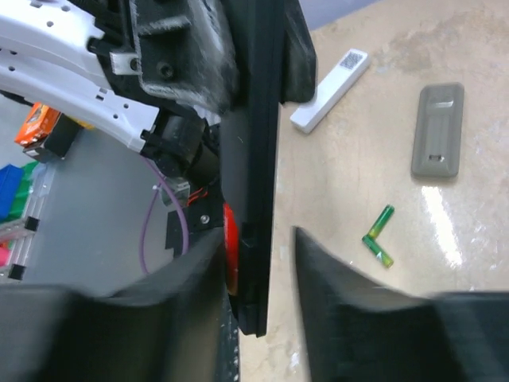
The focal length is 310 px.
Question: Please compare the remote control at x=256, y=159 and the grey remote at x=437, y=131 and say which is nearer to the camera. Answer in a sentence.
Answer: In the depth comparison of the remote control at x=256, y=159 and the grey remote at x=437, y=131, the closer one is the remote control.

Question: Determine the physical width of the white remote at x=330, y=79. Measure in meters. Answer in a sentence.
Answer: For the white remote at x=330, y=79, the width is 0.039 metres.

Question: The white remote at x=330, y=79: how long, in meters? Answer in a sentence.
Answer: The physical length of the white remote at x=330, y=79 comes to roughly 0.152 metres.

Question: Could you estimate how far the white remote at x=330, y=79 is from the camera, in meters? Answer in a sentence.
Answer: In camera coordinates, the white remote at x=330, y=79 has a depth of 0.473 metres.

